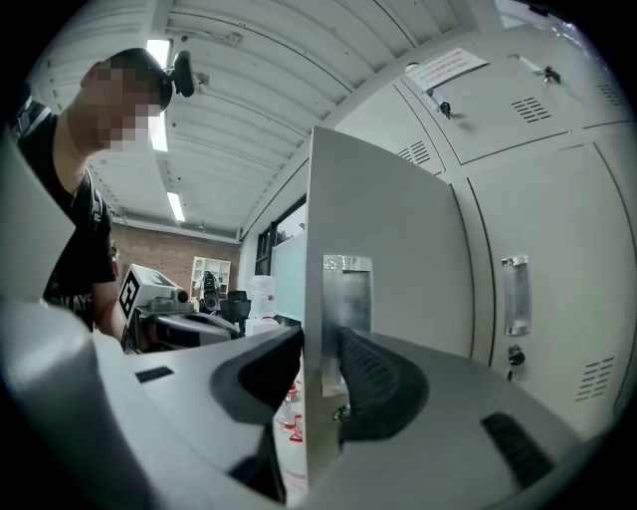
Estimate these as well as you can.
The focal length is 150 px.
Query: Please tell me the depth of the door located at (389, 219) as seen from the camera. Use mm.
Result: 132
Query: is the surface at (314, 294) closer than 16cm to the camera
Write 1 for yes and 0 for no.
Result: 1
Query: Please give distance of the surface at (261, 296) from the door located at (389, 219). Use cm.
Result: 157.7
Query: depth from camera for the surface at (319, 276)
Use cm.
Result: 11.1
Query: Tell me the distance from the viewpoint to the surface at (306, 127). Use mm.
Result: 1422
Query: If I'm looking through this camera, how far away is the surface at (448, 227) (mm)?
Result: 163
